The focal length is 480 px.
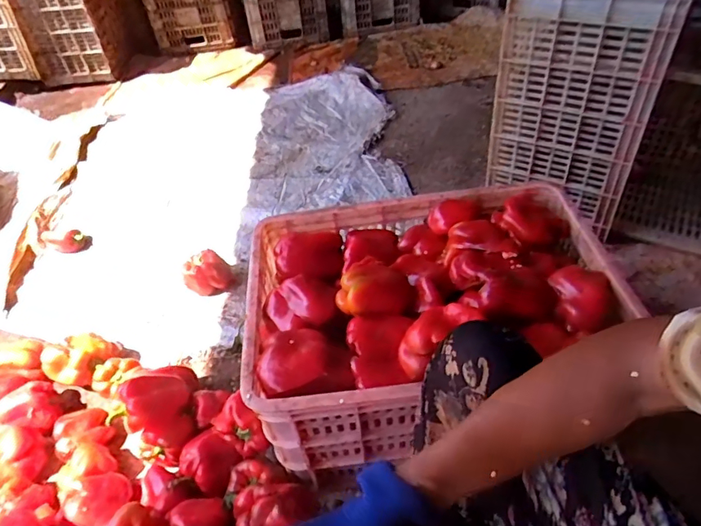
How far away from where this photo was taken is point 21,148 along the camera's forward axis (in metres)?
1.606

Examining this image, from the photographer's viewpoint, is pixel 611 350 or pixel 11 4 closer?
pixel 611 350

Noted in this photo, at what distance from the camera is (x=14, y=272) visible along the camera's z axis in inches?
46.13

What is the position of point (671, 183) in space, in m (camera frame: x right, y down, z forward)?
(0.756, -0.188, 1.135)

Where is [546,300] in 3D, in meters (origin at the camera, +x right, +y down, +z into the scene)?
(0.258, 0.049, 0.632)

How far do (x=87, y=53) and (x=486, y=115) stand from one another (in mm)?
1590

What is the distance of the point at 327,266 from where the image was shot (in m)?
0.767

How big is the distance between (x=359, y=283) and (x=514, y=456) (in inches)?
13.77

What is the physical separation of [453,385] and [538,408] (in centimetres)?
9.6

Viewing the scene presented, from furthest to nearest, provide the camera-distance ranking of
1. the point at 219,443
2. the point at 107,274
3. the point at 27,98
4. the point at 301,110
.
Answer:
the point at 27,98, the point at 301,110, the point at 107,274, the point at 219,443

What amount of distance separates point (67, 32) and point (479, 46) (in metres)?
1.611

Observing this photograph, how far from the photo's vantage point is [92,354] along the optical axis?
0.911 meters

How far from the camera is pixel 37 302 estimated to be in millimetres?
1139

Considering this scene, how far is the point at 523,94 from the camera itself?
0.966 meters

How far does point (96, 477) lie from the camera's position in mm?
716

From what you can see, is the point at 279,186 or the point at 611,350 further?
the point at 279,186

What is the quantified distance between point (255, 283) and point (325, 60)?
5.174 ft

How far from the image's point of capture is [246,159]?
4.874 ft

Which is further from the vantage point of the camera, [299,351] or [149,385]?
[149,385]

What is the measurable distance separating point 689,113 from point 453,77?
88.8 centimetres

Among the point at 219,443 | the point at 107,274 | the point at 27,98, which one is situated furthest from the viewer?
the point at 27,98

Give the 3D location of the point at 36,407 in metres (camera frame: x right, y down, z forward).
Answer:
(-0.551, 0.253, 0.844)

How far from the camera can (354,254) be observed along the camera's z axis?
2.379 feet
